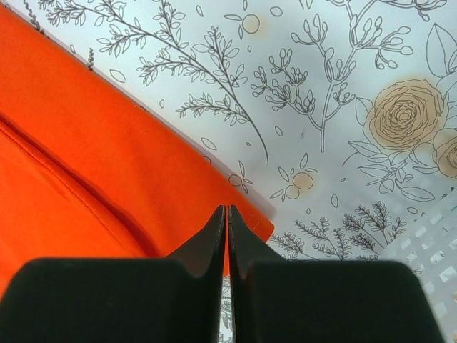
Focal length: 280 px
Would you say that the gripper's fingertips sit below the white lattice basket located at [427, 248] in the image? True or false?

False.

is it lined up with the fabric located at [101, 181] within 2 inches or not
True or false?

false

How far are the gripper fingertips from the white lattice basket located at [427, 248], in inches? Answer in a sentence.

Measured from the fingertips, the white lattice basket is 4.0 inches away.

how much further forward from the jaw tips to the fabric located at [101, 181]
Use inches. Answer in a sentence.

The forward distance from the fingertips along the approach axis to the fabric located at [101, 181] is 1.5 inches.

